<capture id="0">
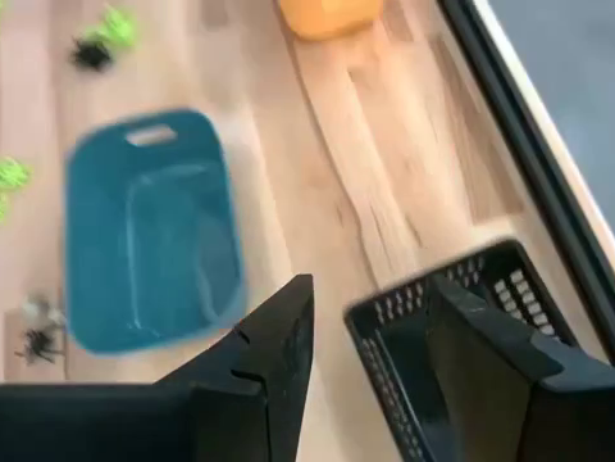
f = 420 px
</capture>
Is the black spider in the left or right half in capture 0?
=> Left.
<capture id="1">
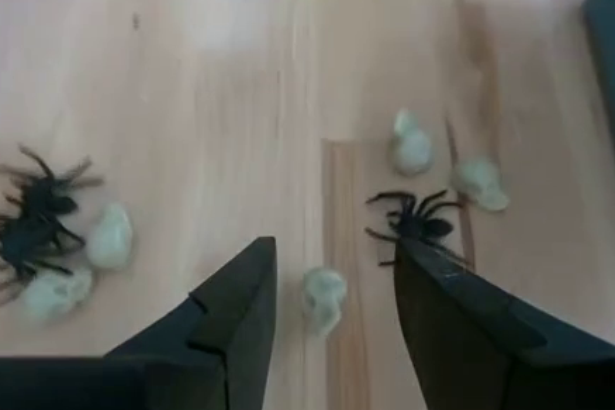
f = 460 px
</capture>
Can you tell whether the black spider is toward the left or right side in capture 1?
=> Right.
